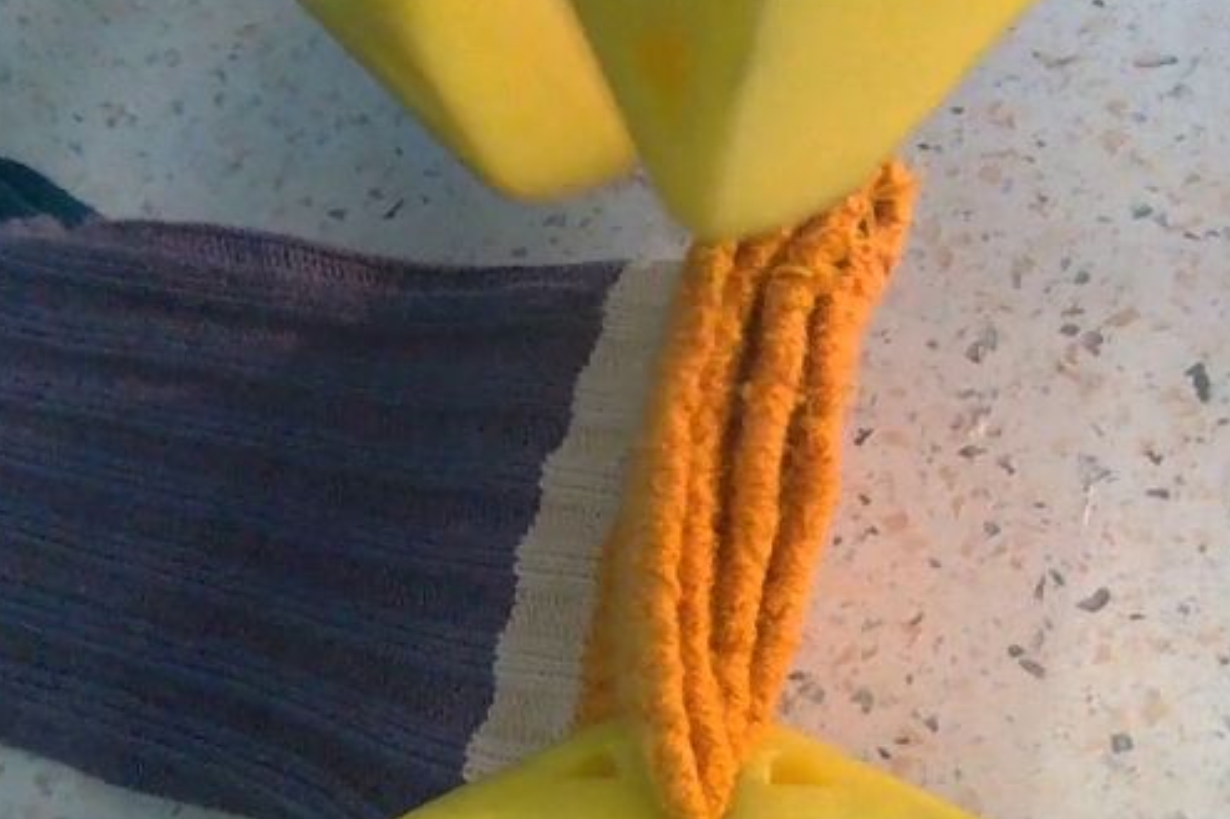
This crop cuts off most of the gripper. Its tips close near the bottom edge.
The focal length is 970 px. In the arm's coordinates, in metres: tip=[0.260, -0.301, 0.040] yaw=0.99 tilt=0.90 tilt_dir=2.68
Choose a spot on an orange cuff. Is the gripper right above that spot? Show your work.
Orange cuff: at (738, 501)
Where the gripper would land: (695, 780)
Offset right in the picture ≈ 0.007 m
Offset up in the picture ≈ 0.020 m
Picture right, in the arm's axes = (cos(yaw), sin(yaw)) = (cos(0.99), sin(0.99)) = (0.549, 0.836)
Picture up, in the arm's axes = (-sin(yaw), cos(yaw)) = (-0.836, 0.549)
Move = offset right × picture right + offset up × picture up = 0.007 × (0.549, 0.836) + 0.020 × (-0.836, 0.549) = (-0.013, 0.017) m
Target = tip + move = (0.260, -0.301) + (-0.013, 0.017) = (0.247, -0.284) m
Distance to move = √((-0.013)² + 0.017²) = 0.021 m
Lined up (within 0.02 m)? 0.021 ≥ 0.02, so no
